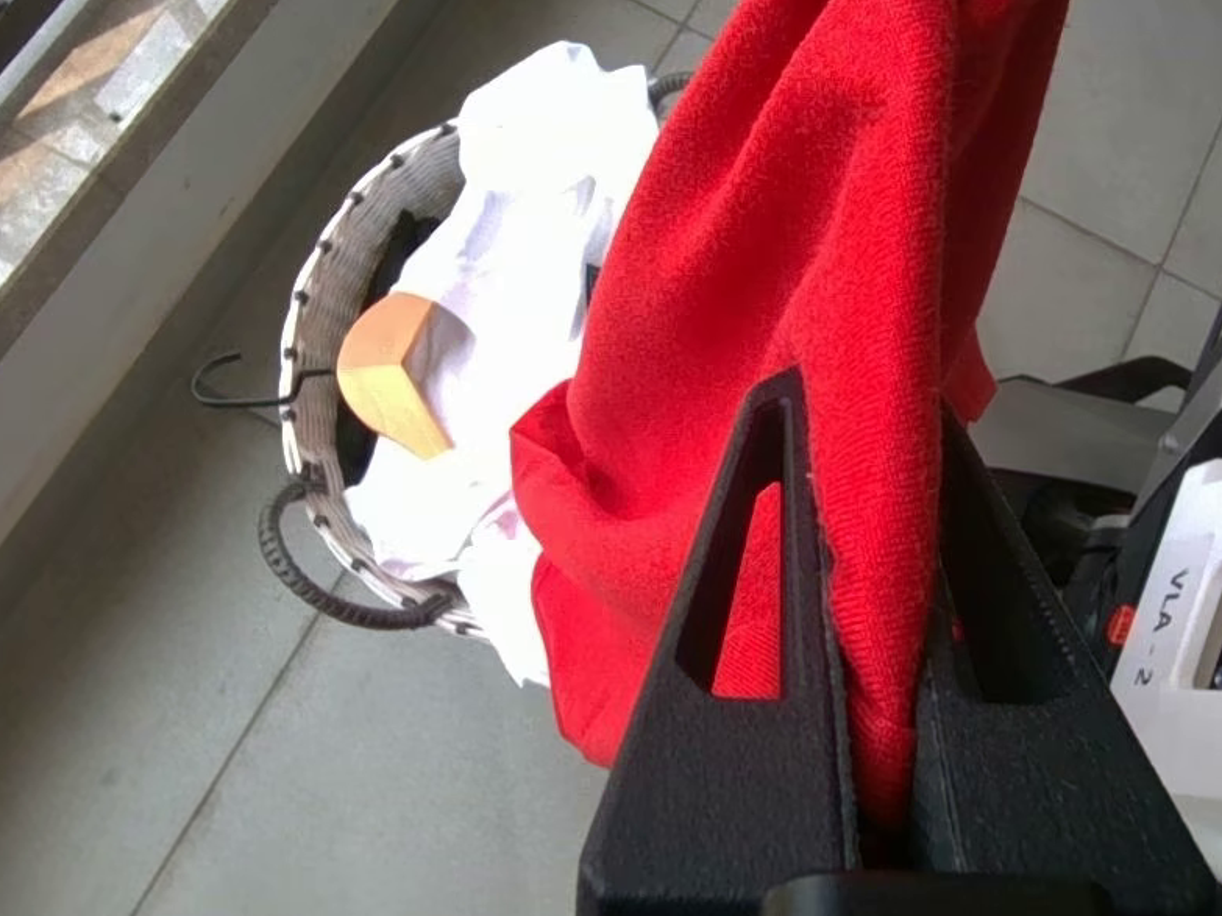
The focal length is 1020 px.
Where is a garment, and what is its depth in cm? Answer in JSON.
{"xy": [554, 125], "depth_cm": 71.0}
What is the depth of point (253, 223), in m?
1.01
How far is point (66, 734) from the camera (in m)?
0.93
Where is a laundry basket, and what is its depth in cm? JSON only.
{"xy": [409, 183], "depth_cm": 74.0}
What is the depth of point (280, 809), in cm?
93.9
